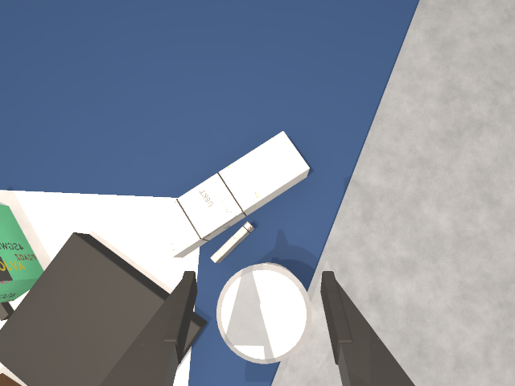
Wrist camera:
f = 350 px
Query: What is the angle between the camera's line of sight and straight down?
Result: ~11°
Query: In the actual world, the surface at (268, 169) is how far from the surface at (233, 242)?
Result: ~3.1 inches
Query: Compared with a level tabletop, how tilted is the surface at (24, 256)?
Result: ~90°
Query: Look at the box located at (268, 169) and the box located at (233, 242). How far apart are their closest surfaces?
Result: ~0.4 inches
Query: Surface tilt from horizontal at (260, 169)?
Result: ~0°
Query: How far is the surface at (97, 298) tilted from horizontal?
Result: ~0°
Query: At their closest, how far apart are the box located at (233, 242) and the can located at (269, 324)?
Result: ~1.0 inches
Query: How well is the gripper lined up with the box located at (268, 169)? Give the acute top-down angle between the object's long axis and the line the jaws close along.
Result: ~33°
